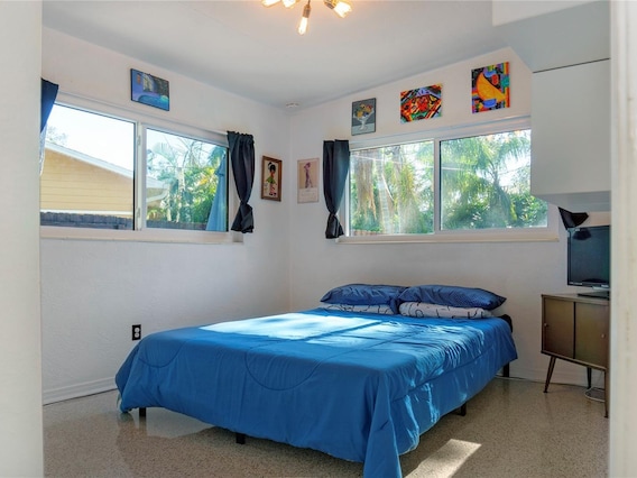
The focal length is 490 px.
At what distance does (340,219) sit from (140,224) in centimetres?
195

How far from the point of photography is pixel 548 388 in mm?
3580

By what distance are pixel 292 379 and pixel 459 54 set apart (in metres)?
3.04

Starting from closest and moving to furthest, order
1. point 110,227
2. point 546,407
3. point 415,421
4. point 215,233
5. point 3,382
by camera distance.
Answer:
point 3,382 < point 415,421 < point 546,407 < point 110,227 < point 215,233

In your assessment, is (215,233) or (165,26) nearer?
(165,26)

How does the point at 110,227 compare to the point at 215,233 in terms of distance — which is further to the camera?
the point at 215,233

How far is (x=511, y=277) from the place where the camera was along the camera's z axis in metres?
3.96

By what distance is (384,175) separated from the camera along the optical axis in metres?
4.81

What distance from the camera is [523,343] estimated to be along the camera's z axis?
12.8 feet

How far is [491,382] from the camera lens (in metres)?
3.80

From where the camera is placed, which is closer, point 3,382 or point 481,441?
point 3,382

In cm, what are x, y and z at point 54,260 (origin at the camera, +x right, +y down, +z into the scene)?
(-178, 15, 329)

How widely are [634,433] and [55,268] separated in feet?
11.5

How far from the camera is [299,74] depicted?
4.27 metres

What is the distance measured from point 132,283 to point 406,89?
9.57ft

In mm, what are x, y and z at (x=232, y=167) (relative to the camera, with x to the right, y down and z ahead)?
(-807, -670, 4592)

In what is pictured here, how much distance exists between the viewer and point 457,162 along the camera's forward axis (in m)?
4.35

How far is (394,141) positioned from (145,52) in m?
2.30

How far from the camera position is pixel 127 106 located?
3.77m

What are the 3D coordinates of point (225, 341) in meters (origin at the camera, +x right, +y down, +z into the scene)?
(-0.51, 0.57, 2.69)

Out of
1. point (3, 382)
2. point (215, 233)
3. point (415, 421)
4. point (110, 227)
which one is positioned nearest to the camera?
point (3, 382)

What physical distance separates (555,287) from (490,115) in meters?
1.49

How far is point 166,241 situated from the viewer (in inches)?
159
